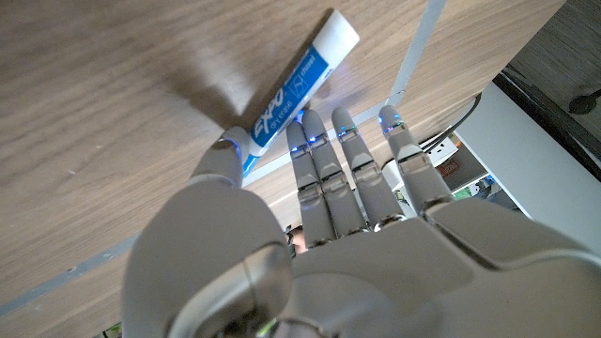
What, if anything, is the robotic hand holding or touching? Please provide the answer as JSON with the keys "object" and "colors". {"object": "marker", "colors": ["blue", "white"]}
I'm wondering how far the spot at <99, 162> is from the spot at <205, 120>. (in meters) Estimated: 0.059 meters.
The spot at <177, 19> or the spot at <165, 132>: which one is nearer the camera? That would be the spot at <177, 19>.
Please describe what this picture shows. A grey robotic hand with jointed fingers is at a wood-grain surface, with a blue-and-white Expo marker at its fingertips.
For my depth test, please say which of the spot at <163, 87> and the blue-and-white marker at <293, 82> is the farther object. It would be the blue-and-white marker at <293, 82>.
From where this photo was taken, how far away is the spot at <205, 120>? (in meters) Around 0.123 meters.
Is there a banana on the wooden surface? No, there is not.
